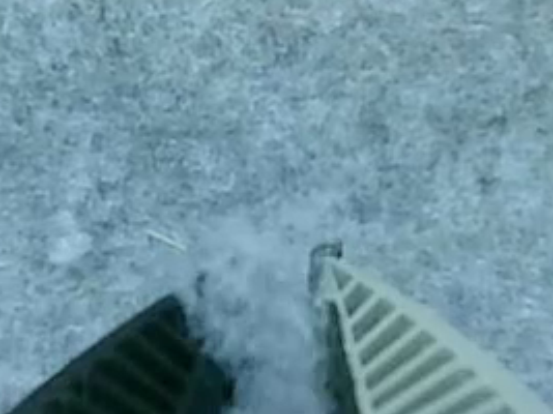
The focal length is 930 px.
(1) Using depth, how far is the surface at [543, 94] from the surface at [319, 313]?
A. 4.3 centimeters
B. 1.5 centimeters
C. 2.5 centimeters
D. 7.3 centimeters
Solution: A.
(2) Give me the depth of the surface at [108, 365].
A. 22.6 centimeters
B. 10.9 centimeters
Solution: B.
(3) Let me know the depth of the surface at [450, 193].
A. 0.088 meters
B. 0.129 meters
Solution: B.
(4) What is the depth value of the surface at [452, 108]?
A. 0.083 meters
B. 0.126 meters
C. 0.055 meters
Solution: B.
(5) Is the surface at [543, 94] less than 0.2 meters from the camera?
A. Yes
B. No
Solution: A.
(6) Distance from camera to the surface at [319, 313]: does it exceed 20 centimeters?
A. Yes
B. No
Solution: B.
